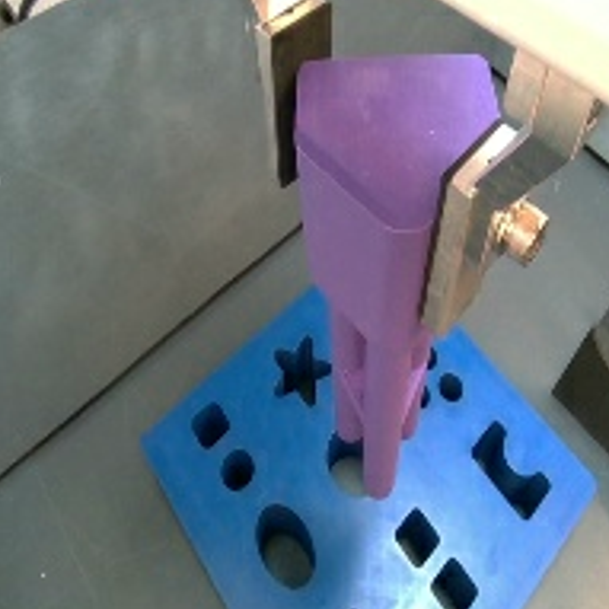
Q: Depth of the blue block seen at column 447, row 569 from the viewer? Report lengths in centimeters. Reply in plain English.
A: In camera coordinates, the blue block seen at column 447, row 569 has a depth of 32.5 cm.
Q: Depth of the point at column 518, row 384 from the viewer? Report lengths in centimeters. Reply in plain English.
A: In camera coordinates, the point at column 518, row 384 has a depth of 42.1 cm.
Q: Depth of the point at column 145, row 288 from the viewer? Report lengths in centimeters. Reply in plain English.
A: In camera coordinates, the point at column 145, row 288 has a depth of 42.4 cm.
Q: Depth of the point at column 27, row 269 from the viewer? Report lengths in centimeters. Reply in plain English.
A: In camera coordinates, the point at column 27, row 269 has a depth of 37.4 cm.
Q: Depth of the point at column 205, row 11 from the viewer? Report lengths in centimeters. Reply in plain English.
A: In camera coordinates, the point at column 205, row 11 has a depth of 41.6 cm.
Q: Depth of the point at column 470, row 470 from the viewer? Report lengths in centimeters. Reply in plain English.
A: In camera coordinates, the point at column 470, row 470 has a depth of 33.7 cm.
